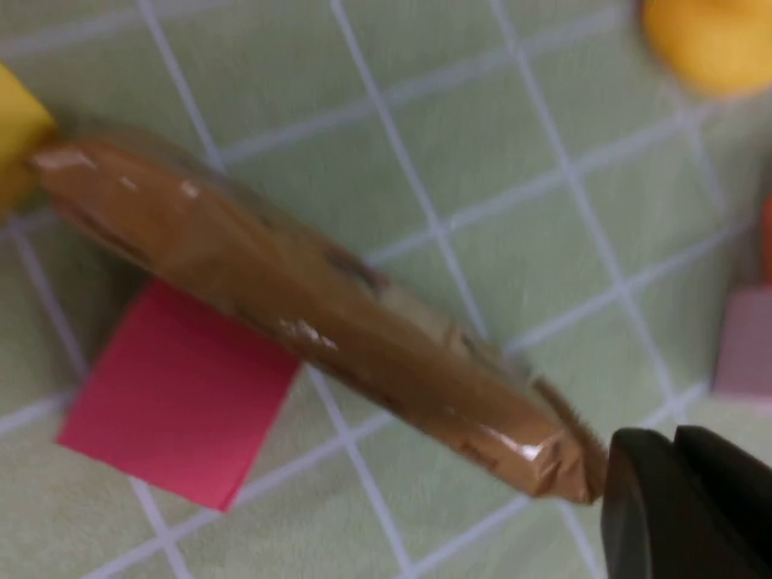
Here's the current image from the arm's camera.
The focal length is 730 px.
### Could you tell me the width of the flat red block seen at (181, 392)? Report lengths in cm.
roughly 3.4 cm

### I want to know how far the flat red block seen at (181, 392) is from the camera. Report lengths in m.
roughly 0.138 m

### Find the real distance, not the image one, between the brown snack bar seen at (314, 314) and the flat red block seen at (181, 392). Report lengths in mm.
roughly 29 mm

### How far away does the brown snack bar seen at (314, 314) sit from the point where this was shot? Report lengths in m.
roughly 0.136 m

